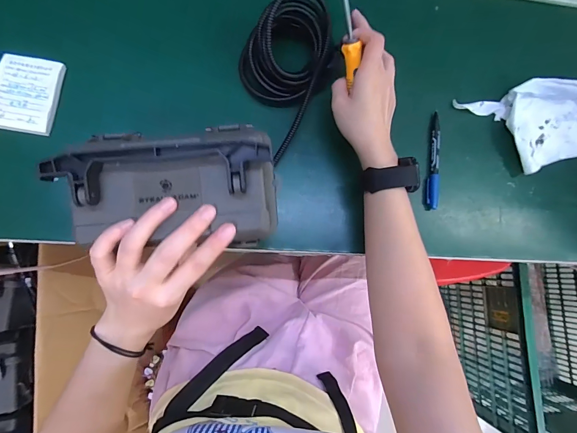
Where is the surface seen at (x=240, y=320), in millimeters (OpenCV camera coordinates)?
(-72, 159, 497)

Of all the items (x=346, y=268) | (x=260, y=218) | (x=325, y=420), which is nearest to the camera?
(x=260, y=218)

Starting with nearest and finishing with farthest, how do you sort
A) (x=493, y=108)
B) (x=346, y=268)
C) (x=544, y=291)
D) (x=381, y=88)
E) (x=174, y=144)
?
(x=174, y=144) → (x=381, y=88) → (x=493, y=108) → (x=346, y=268) → (x=544, y=291)

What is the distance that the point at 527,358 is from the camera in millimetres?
716

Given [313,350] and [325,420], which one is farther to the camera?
[313,350]

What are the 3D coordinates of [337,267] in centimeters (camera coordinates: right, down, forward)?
(8.3, 8.7, 55.5)

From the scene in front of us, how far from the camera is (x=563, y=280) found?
3.395ft

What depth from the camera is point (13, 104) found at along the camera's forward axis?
374mm

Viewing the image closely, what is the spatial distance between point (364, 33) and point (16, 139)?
17.55 inches

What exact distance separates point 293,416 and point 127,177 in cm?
32.4

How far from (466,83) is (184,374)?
1.853 ft

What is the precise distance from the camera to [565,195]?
0.44 m

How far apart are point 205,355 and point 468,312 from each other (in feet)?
2.64

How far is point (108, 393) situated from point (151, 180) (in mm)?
211

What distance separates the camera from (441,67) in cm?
46.8

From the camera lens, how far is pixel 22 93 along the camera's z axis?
0.38m

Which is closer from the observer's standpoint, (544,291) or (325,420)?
(325,420)

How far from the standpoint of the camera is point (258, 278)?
0.54 meters

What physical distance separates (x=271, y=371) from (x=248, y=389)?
36mm

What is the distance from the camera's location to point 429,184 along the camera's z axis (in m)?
0.43

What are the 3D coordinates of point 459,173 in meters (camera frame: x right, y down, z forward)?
(0.229, -0.057, 0.430)

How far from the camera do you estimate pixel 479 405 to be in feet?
2.88

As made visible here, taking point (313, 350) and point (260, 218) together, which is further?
point (313, 350)
